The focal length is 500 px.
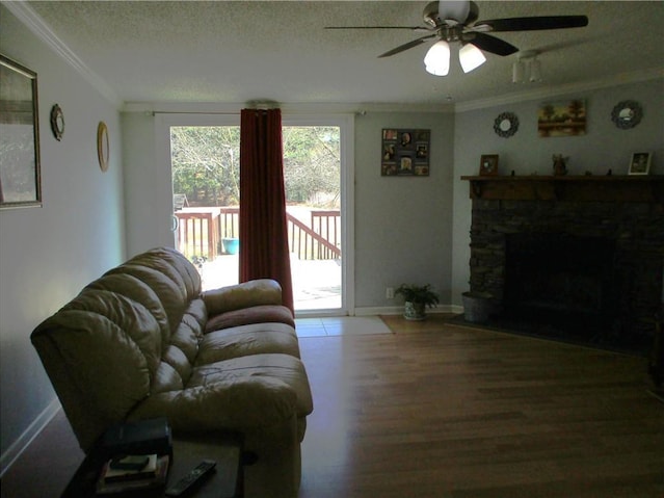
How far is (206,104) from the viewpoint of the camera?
4960 millimetres

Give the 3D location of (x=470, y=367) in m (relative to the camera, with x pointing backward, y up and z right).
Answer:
(-3.79, -0.90, 1.06)

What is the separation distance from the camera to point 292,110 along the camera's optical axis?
5066mm

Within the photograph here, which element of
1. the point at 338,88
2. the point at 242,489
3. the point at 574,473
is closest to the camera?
the point at 242,489

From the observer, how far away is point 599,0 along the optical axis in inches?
97.6

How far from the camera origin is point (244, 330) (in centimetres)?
307

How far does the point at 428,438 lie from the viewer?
106 inches

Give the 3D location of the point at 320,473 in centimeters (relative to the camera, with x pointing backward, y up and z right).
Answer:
(-238, -108, -5)

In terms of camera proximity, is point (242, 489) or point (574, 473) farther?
point (574, 473)

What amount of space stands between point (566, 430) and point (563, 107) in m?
3.00

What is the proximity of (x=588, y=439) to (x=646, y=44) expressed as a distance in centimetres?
252

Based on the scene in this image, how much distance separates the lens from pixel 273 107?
4.97 m

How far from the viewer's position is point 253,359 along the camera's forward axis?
2550mm

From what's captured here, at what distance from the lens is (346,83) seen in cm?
422

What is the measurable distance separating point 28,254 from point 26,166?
0.46 m

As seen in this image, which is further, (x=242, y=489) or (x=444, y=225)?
(x=444, y=225)

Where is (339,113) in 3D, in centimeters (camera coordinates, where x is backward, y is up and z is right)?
(-515, 140, 8)

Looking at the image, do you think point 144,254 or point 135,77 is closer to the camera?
point 144,254

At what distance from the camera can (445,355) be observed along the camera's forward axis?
4.08 metres

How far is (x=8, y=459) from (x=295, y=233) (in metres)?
3.43

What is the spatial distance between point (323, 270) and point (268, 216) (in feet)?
3.15

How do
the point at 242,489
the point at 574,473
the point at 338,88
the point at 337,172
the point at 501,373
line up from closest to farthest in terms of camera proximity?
the point at 242,489 < the point at 574,473 < the point at 501,373 < the point at 338,88 < the point at 337,172

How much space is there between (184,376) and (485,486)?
1.49 meters
